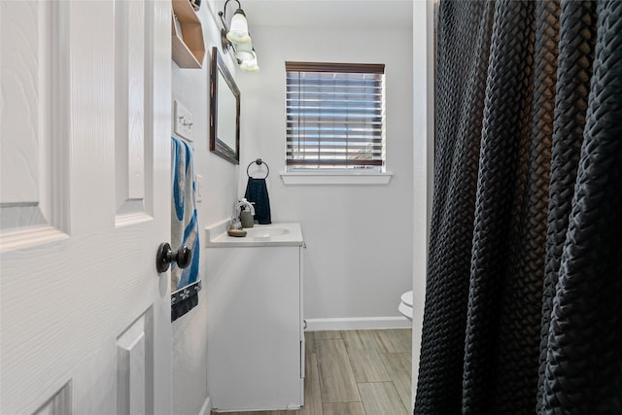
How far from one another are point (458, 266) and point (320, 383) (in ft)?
5.24

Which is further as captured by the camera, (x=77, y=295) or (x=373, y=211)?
(x=373, y=211)

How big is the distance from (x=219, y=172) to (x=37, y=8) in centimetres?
149

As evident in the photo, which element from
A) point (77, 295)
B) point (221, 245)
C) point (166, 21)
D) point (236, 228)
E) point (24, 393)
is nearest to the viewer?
point (24, 393)

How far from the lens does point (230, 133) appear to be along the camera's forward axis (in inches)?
83.4

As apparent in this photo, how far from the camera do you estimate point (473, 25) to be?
1.88 feet

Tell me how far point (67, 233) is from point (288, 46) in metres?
2.51

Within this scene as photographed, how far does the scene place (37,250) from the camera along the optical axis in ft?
1.15

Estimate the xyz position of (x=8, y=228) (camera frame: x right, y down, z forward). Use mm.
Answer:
(-298, 21, 320)

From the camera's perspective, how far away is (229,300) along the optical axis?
5.32ft

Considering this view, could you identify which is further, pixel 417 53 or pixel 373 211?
pixel 373 211

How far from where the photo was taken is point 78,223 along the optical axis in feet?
1.39

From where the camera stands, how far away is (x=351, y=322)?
2615 millimetres

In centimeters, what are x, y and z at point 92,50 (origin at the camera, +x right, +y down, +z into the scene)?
(-31, -22, 46)

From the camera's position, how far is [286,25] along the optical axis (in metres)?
2.52

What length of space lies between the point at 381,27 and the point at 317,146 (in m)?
1.05

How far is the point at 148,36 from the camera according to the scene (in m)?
0.66

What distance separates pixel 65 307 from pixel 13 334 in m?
0.08

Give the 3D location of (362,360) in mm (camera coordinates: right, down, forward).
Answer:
(341, 999, 2129)

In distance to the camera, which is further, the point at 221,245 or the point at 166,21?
the point at 221,245

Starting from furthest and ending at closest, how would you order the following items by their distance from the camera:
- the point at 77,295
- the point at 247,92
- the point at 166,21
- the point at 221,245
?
the point at 247,92 > the point at 221,245 > the point at 166,21 > the point at 77,295

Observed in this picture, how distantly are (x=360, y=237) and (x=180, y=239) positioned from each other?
5.91 feet

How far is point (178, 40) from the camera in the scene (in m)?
0.97
